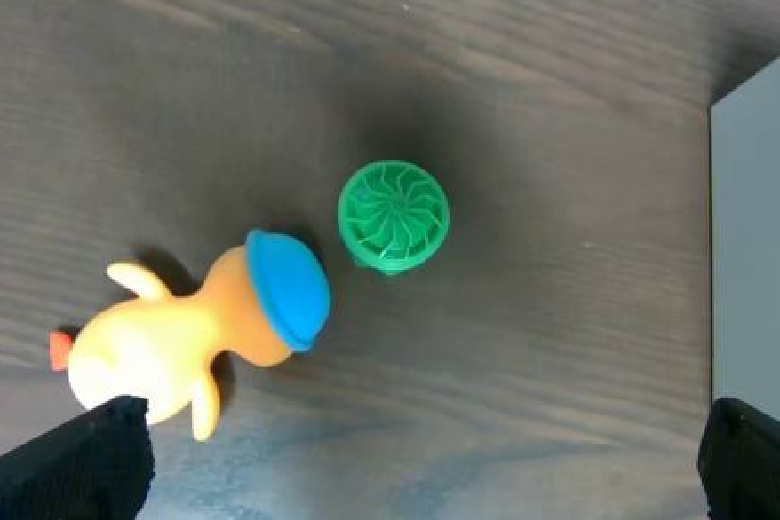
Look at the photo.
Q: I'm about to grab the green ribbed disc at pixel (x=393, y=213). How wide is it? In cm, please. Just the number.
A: 5.1
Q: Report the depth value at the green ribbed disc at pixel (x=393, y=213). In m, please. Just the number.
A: 0.263
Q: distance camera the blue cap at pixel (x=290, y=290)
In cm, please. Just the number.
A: 23.0
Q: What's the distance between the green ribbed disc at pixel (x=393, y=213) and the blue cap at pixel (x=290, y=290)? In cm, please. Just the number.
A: 6.0
